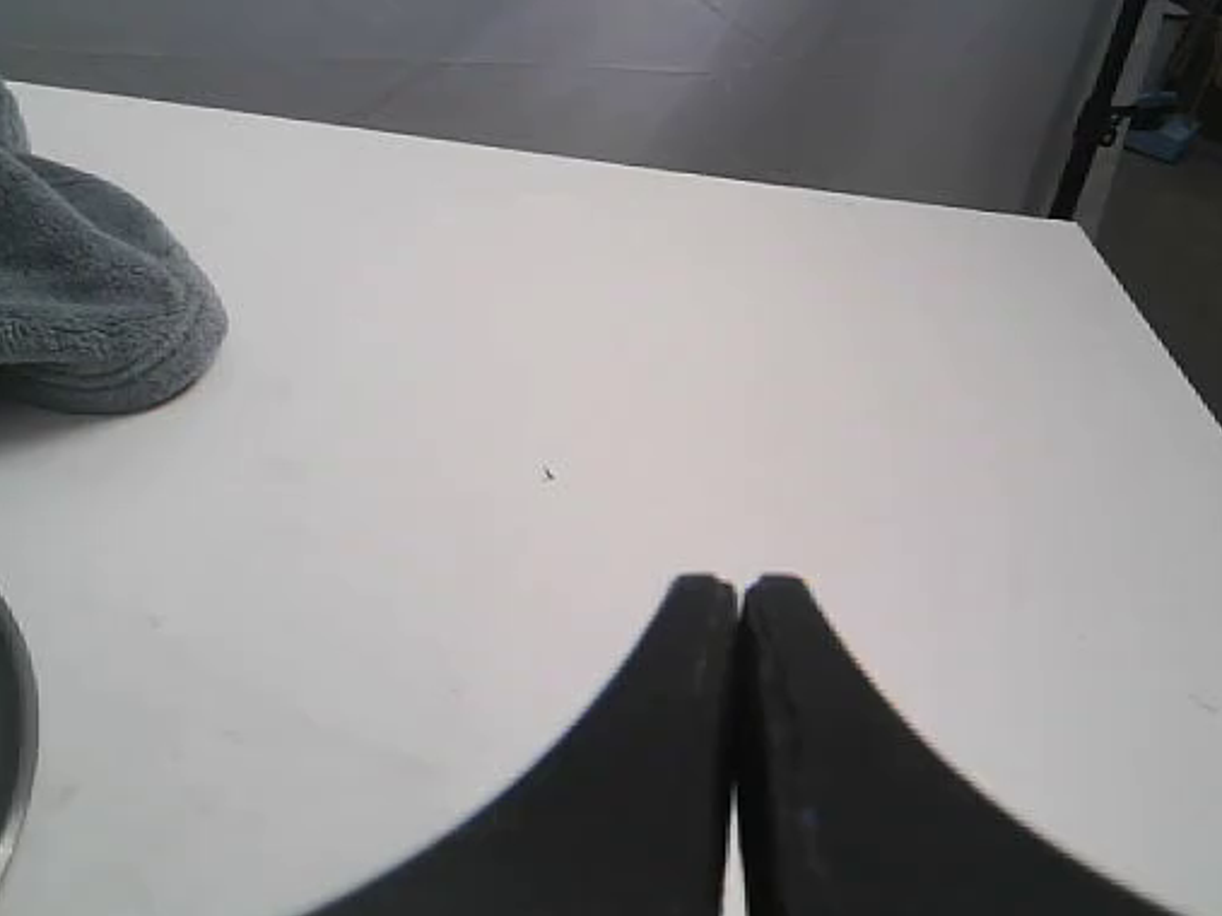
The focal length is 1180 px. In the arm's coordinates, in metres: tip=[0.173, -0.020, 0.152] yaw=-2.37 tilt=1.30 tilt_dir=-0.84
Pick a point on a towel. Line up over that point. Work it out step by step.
Towel: at (61, 292)
Where the gripper would land: below the picture
Error right in the picture ≈ -0.200 m
Error up in the picture ≈ 0.272 m
Picture right, in the arm's axes = (cos(yaw), sin(yaw)) = (cos(-2.37), sin(-2.37)) = (-0.717, -0.697)
Picture up, in the arm's axes = (-sin(yaw), cos(yaw)) = (0.697, -0.717)
Move = error right * picture right + error up * picture up = -0.200 * (-0.717, -0.697) + 0.272 * (0.697, -0.717) = (0.333, -0.056) m
Goal = tip + move = (0.173, -0.020) + (0.333, -0.056) = (0.506, -0.076) m
Distance to move = sqrt(0.333^2 + (-0.056)^2) = 0.338 m
Lined up before the move (within 0.02 m)? 0.338 >= 0.02, so no
